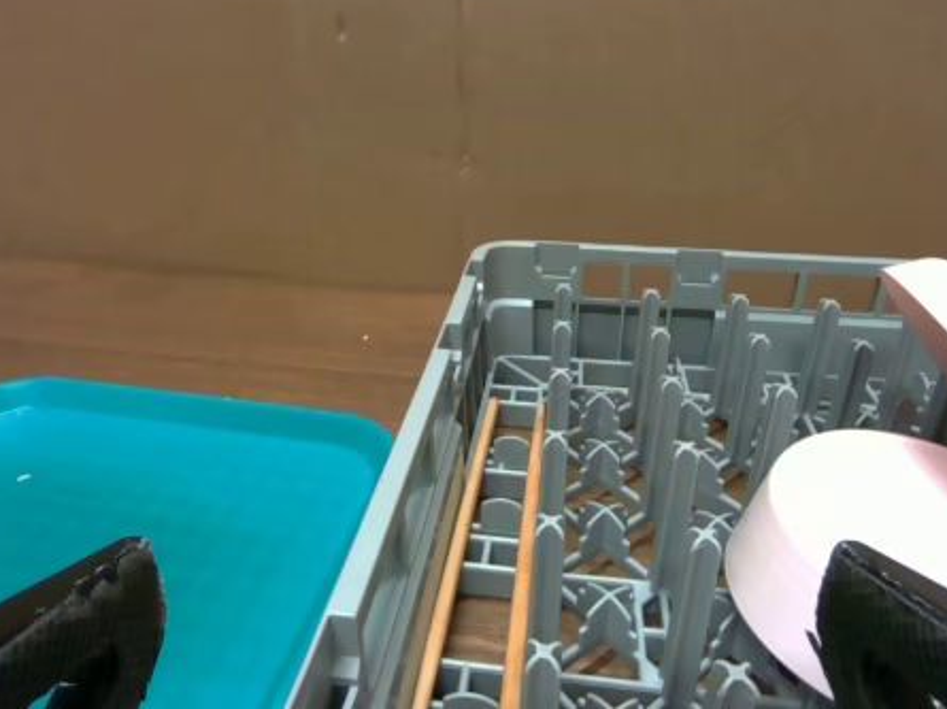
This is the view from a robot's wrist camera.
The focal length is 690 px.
Relative to the gripper, the grey dish rack @ (x=699, y=356) is on the right.
The separation between the fingertips and the white bowl @ (x=879, y=488) measures 8.5 inches.
Measured along the approach axis, the fingertips are short of the grey dish rack @ (x=699, y=356) by 14.2 inches.
